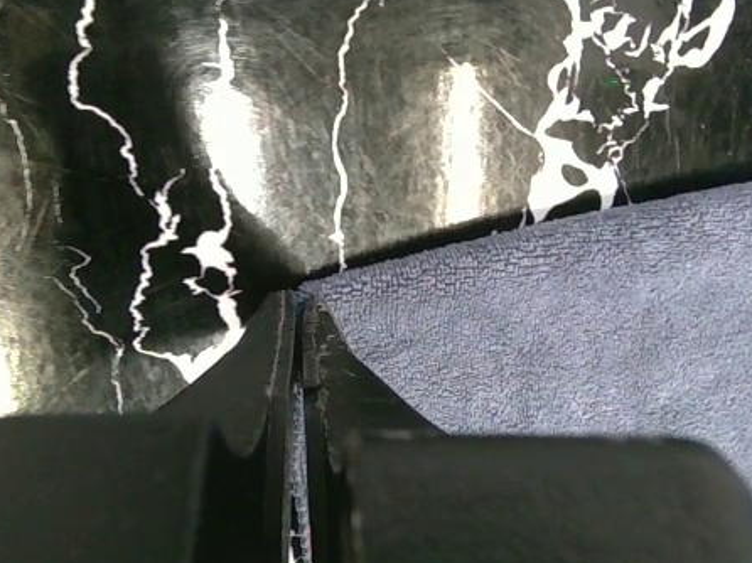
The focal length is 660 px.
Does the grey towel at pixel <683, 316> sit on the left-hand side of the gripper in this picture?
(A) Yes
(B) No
(B) No
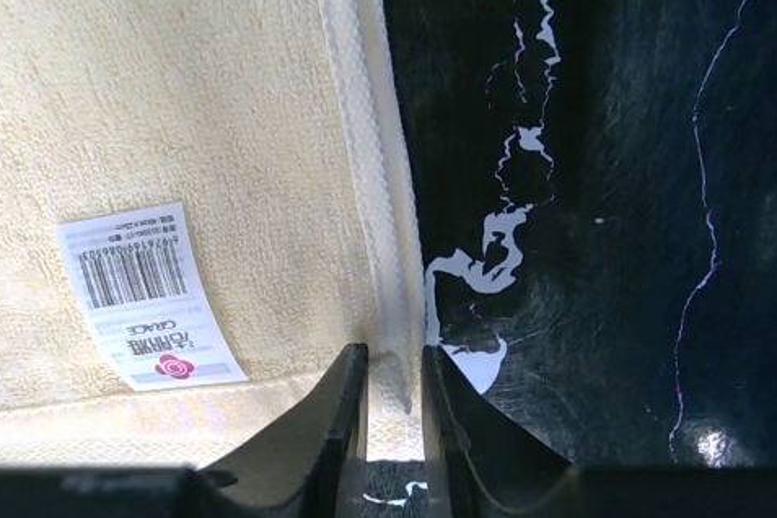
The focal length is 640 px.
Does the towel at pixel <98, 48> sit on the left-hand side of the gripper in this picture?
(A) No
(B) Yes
(B) Yes
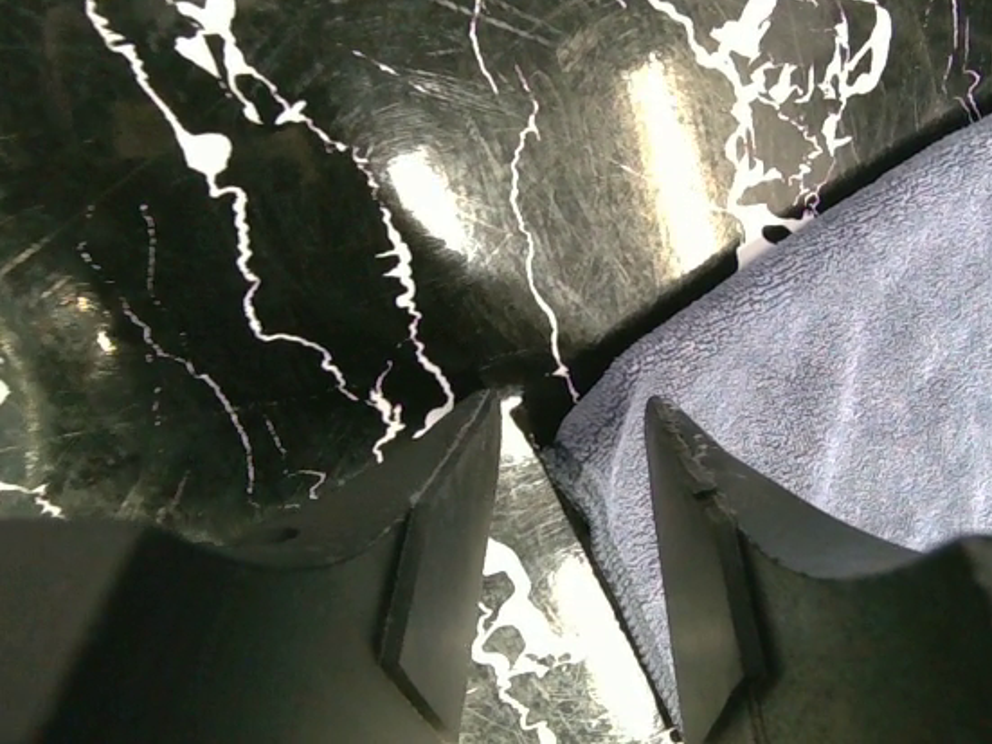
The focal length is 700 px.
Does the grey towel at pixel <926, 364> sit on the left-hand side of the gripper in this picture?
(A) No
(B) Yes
(A) No
